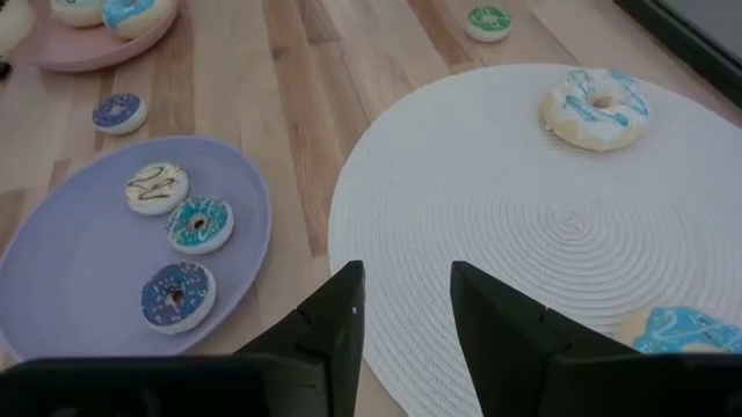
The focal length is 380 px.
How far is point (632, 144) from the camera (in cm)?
32.3
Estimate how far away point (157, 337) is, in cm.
24.8
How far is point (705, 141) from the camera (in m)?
0.319
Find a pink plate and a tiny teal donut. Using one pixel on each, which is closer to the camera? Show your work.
Pink plate: at (60, 48), depth ≈ 44.5 cm
Tiny teal donut: at (202, 219), depth ≈ 28.7 cm
Depths: 28.7 < 44.5
Closer: tiny teal donut
